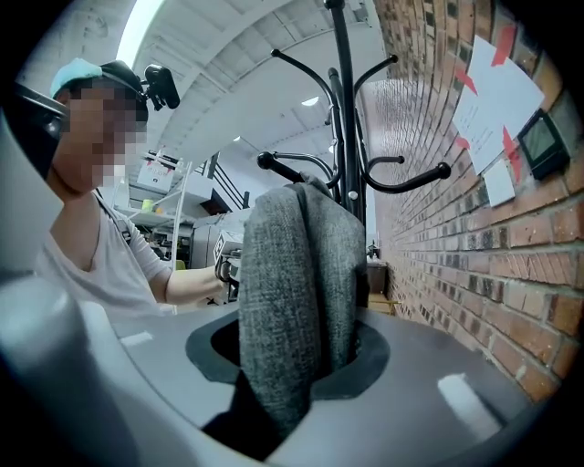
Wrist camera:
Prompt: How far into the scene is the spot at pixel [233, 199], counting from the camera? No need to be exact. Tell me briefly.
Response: About 429 cm.

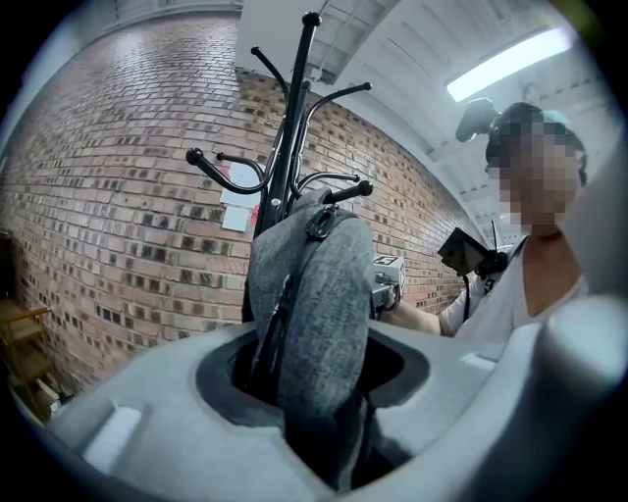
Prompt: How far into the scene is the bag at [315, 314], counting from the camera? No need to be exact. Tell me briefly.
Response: About 7 cm.

